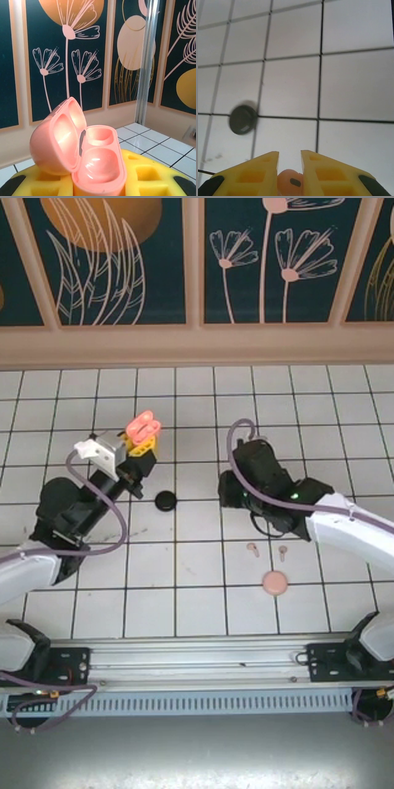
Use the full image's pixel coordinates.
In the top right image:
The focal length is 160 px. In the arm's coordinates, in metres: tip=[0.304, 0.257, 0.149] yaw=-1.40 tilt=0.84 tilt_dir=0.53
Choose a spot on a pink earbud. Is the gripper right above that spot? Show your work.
Pink earbud: pixel (291, 183)
Spot straight below the gripper: (327, 154)
Offset right in the picture ~ 0.003 m
Offset up in the picture ~ -0.011 m
Picture right, in the arm's axes = (cos(yaw), sin(yaw)) = (cos(-1.40), sin(-1.40)) = (0.170, -0.985)
Picture up, in the arm's axes = (-sin(yaw), cos(yaw)) = (0.985, 0.170)
Move = offset right * picture right + offset up * picture up = 0.003 * (0.170, -0.985) + (-0.011) * (0.985, 0.170) = (-0.010, -0.005) m
Goal = tip + move = (0.304, 0.257) + (-0.010, -0.005) = (0.294, 0.252) m
Length of the move = sqrt((-0.010)**2 + (-0.005)**2) = 0.011 m
Lined up (within 0.02 m)? 0.011 < 0.02, so yes
